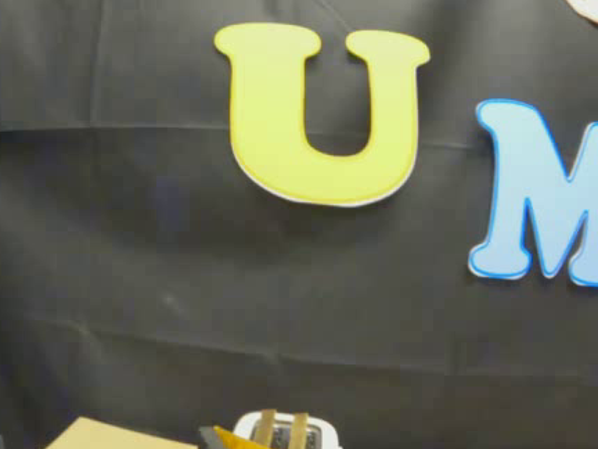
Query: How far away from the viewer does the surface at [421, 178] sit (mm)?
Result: 687
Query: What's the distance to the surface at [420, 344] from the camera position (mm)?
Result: 698
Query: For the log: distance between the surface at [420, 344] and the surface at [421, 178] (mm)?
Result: 290
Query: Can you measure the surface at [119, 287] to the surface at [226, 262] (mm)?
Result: 195
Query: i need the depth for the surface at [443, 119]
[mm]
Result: 680
